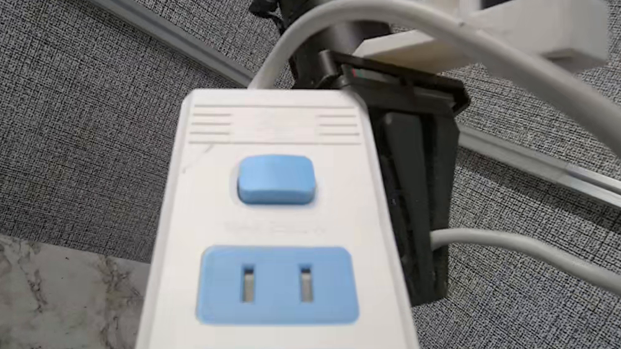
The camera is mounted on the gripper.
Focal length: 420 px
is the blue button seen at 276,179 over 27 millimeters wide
nope
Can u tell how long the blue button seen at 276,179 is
20 millimeters
